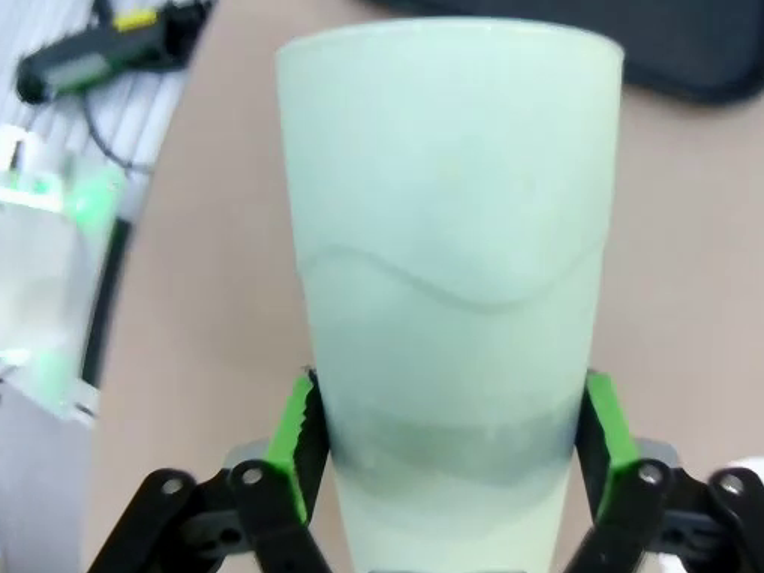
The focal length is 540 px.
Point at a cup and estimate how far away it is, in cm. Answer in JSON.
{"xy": [452, 141], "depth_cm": 8.9}
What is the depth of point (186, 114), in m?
0.269
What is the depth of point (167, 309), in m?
0.267
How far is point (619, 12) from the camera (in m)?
0.258
